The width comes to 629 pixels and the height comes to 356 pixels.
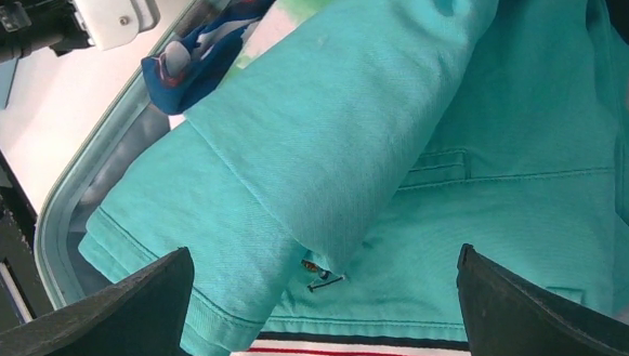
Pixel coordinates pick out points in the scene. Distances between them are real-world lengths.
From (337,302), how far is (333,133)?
84 mm

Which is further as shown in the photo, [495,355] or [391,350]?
[391,350]

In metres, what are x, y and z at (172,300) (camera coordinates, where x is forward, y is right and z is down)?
(0.129, -0.040, 0.034)

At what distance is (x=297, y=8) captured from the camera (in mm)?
273

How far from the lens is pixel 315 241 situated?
0.160 m

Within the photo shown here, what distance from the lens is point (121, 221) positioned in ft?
0.770

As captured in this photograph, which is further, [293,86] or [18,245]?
[18,245]

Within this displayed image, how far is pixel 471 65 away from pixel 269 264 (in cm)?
12.3

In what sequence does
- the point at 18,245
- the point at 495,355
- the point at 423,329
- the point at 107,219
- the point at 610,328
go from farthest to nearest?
the point at 18,245 → the point at 107,219 → the point at 423,329 → the point at 495,355 → the point at 610,328

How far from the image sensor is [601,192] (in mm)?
174

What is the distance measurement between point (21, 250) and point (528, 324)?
1.997 feet

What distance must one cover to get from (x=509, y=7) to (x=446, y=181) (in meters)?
0.090

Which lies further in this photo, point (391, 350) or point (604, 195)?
point (391, 350)

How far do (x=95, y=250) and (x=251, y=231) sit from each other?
108mm

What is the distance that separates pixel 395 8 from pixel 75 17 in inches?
11.22

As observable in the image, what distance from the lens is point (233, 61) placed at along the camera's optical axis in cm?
30.1

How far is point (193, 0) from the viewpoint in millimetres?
312

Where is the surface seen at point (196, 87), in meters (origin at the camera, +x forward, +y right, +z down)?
(0.300, -0.074, -0.057)

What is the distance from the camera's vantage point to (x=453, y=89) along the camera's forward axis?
16.3 cm

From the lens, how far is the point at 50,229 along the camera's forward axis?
0.354 meters

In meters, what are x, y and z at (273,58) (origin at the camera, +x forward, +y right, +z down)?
(0.221, -0.019, -0.055)

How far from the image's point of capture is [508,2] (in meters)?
0.218

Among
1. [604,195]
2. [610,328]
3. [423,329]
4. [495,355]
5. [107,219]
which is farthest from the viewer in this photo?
[107,219]
